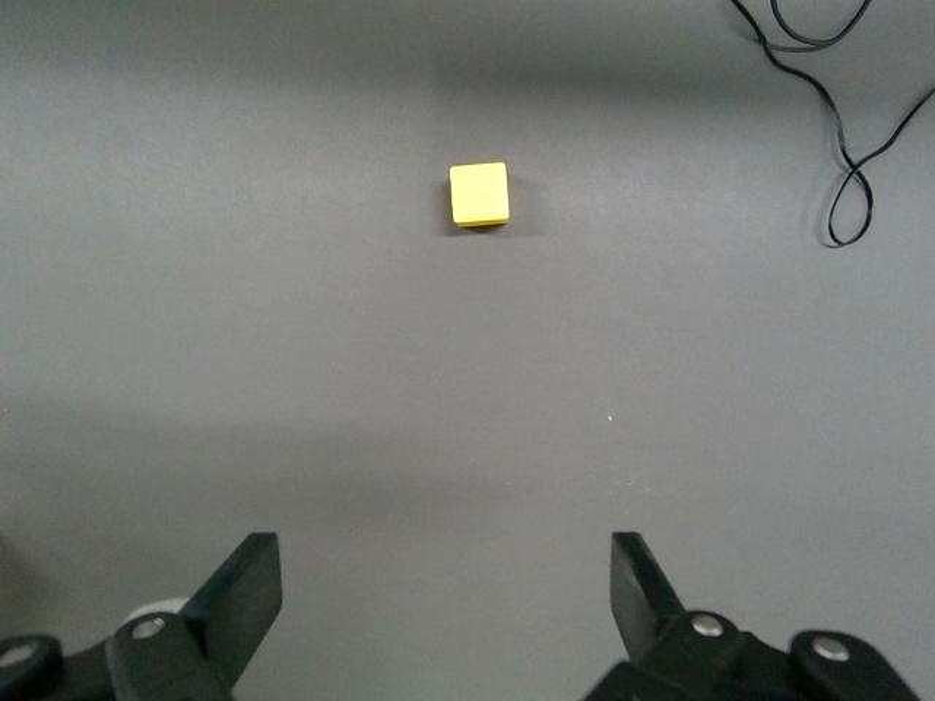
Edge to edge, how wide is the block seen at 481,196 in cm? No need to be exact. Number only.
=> 5
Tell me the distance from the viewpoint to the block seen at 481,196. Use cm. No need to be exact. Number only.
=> 50
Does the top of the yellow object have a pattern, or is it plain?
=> Plain, with no pattern
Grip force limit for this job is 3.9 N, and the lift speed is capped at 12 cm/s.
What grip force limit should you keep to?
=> 3.9 N
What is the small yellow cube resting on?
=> The yellow cube is resting on a flat grey surface.
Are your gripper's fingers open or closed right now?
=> Open
